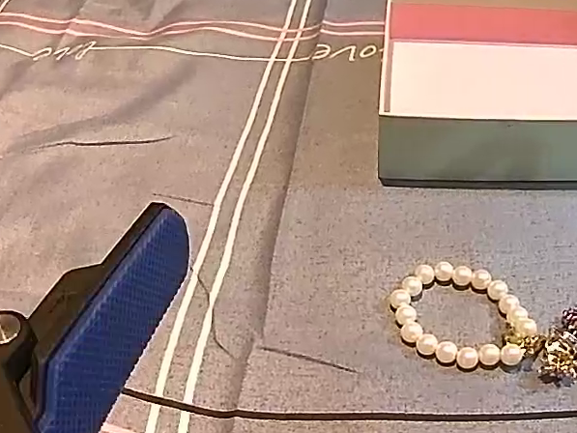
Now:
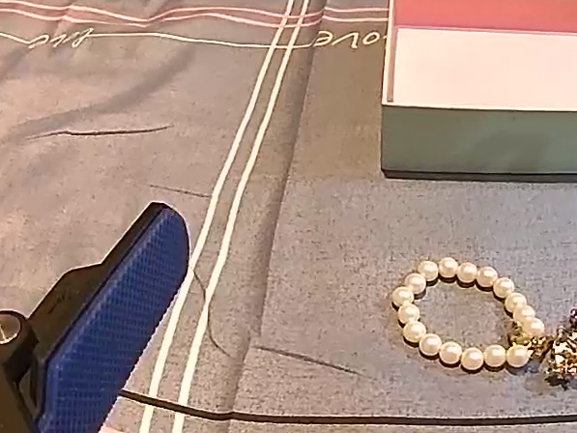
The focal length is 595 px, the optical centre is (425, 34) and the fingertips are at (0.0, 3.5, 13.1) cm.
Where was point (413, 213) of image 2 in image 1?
[410, 218]
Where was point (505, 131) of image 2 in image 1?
[500, 140]
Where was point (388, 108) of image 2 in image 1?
[384, 118]
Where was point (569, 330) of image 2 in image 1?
[561, 329]
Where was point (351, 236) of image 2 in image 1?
[350, 241]
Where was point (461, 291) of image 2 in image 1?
[457, 293]
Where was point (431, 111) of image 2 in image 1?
[427, 121]
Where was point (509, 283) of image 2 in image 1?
[503, 286]
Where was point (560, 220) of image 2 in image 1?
[553, 225]
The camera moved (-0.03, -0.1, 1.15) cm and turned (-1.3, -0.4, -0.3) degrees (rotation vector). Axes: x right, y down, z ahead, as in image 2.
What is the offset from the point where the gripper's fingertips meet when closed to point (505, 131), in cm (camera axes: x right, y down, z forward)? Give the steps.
In image 1: (500, 140)
Lens distortion: small
Corrected for the turn = (500, 140) rotated by (1.3, 0.4, 0.3) degrees = (503, 127)
Disparity in y = 127 - 131 = -4 px, too small to triangulate
Depth ≈ 31.2 cm
Right of the camera ≈ 4.3 cm
Down from the camera ≈ 5.2 cm
Offset = (right, down, depth) - fingertips = (4.3, 5.2, 31.2) - (0.0, 3.5, 13.1) = (4.3, 1.7, 18.1) cm
Between the fingers? no
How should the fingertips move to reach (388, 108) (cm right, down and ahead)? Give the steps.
In image 1: (384, 118)
Lens distortion: small
Corrected for the turn = (384, 118) rotated by (1.3, 0.4, 0.3) degrees = (388, 104)
Disparity in y = 104 - 108 = -4 px, too small to triangulate
Depth ≈ 30.3 cm
Right of the camera = (x - centre x) * depth / focal length = (388 - 425) * 30.3 / 595 = -1.9 cm
Down from the camera = (y - centre y) * depth / focal length = (108 - 34) * 30.3 / 595 = 3.8 cm
Offset = (right, down, depth) - fingertips = (-1.9, 3.8, 30.3) - (0.0, 3.5, 13.1) = (-1.9, 0.3, 17.2) cm
Between the fingers? no
